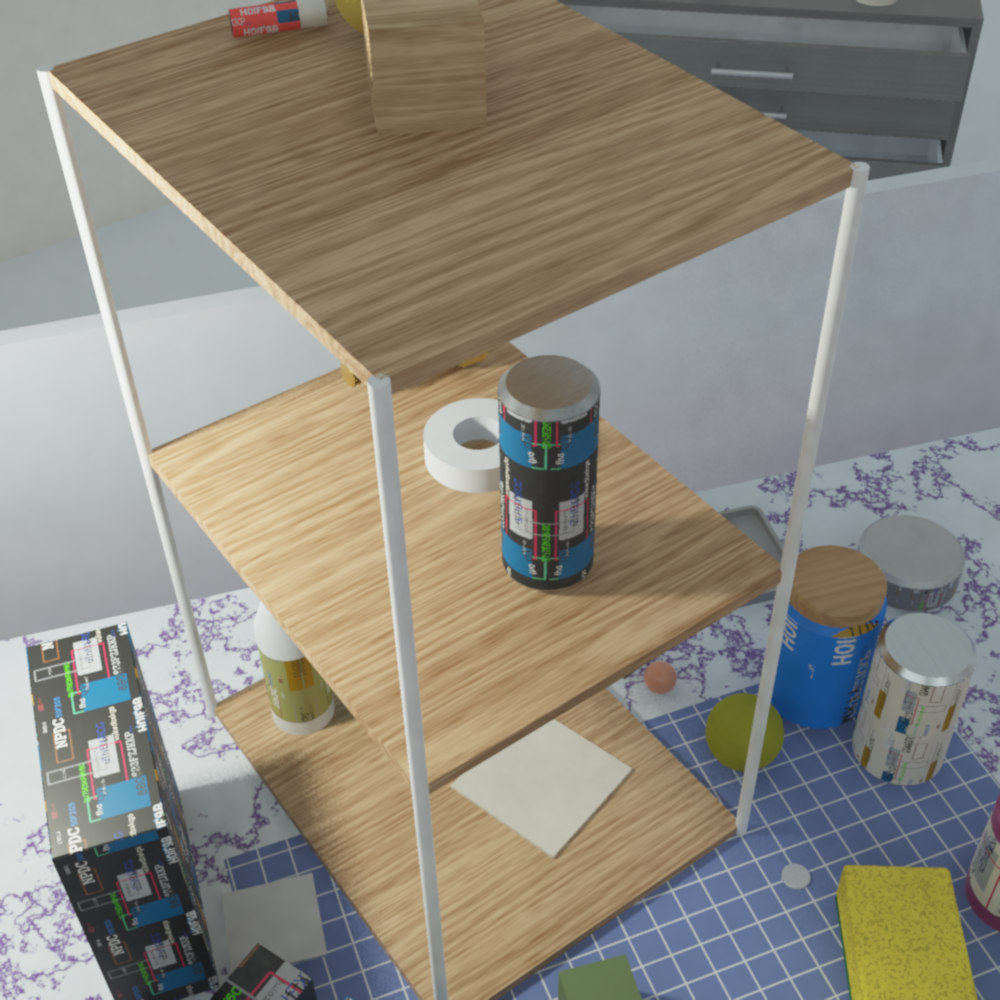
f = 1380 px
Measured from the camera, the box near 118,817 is 775 mm away.
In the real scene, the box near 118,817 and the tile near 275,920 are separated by 198 mm, point to point.
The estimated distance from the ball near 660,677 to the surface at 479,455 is 298 mm.
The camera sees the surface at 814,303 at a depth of 1306 mm.
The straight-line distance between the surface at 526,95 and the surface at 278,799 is 554 mm.
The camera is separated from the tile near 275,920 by 930 mm.
